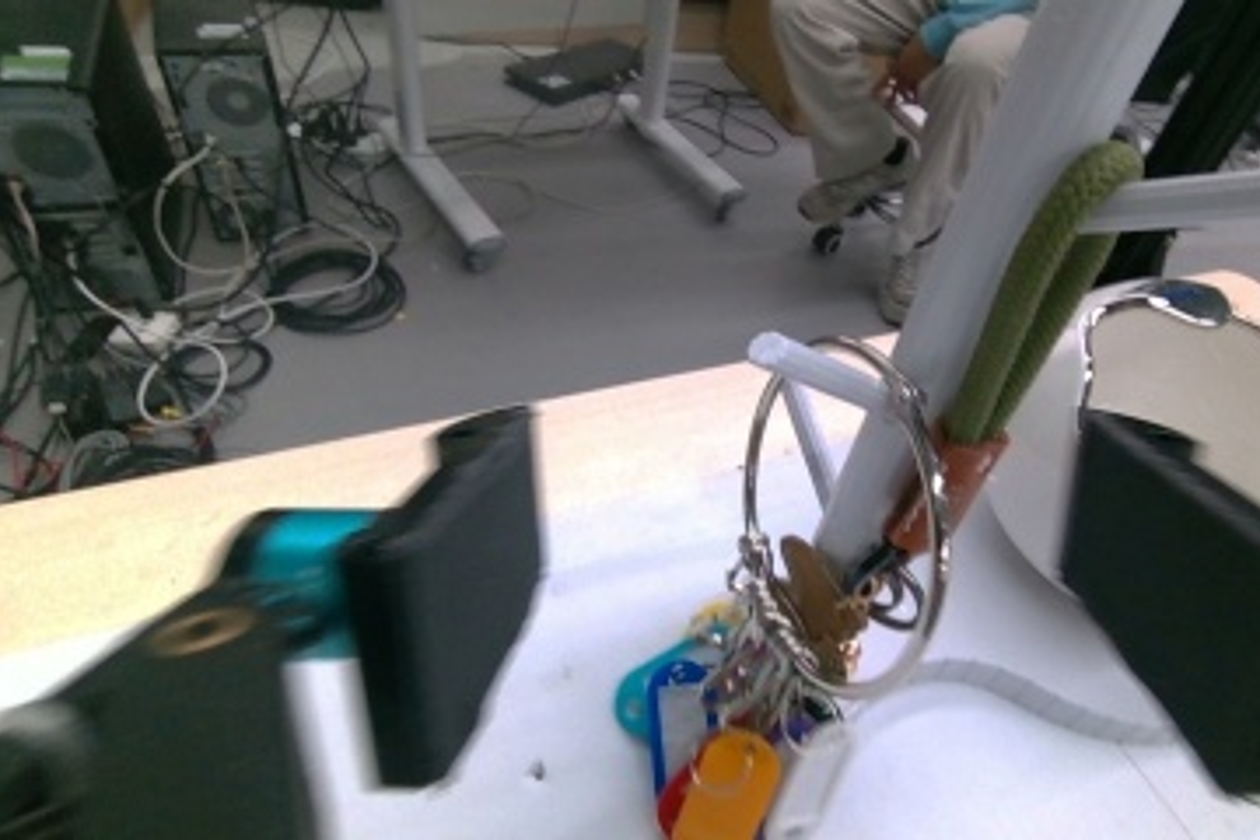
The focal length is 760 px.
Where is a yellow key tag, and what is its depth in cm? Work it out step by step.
Position in the image: (736, 778)
Edge pixels: (691, 777), (767, 804)
Span in pixels = sqrt((767 - 691)**2 + (804 - 777)**2) = 81 px
Actual span ~ 2.3 cm
Depth = focal length * actual span / span in pixels = 760 * 2.3 / 81 = 21.6 cm
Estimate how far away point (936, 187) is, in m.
1.303
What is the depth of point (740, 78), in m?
2.324
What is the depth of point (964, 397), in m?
0.157
